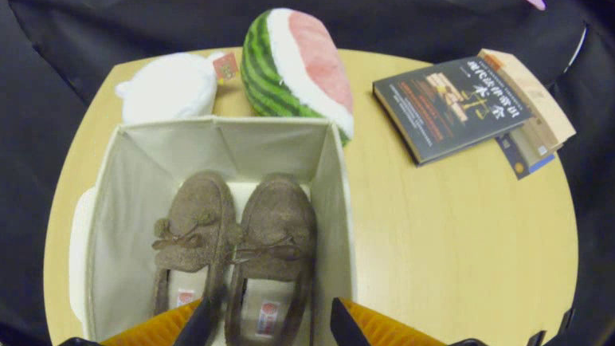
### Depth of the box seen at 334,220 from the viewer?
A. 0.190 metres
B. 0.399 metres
A.

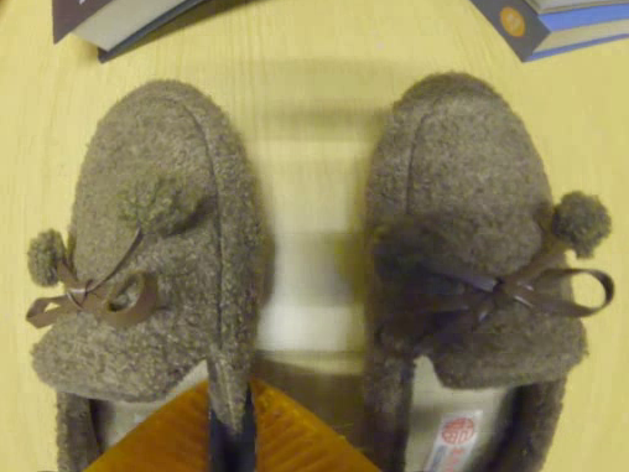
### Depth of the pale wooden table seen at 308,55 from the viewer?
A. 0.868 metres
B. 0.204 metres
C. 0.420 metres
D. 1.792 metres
B.

